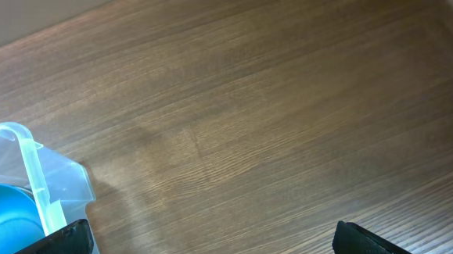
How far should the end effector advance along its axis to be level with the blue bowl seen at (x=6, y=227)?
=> In the gripper's forward direction, the gap from the tips to the blue bowl seen at (x=6, y=227) measures 7.4 inches.
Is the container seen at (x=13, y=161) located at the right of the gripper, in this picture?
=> no
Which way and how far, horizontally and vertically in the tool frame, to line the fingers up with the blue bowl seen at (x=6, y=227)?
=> To line the gripper up with the blue bowl seen at (x=6, y=227) in its own frame, it should move 11.4 inches left and 7.0 inches down.
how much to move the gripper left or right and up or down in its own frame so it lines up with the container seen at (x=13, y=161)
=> The alignment correction needed for the container seen at (x=13, y=161) in gripper coordinates is 10.1 inches left and 3.3 inches down.
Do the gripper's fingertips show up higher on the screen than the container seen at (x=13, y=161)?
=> No.
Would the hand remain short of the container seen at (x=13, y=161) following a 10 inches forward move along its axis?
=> no
